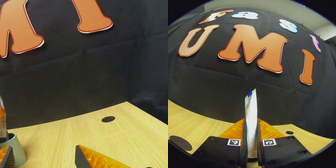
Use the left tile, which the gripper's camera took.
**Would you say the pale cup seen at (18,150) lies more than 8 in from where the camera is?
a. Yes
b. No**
a

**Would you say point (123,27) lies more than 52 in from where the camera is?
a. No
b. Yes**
a

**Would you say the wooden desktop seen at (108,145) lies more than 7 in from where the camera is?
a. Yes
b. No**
a

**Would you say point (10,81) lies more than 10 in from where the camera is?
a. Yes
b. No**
a

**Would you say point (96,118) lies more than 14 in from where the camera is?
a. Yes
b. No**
a

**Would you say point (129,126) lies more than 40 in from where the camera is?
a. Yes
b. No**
b

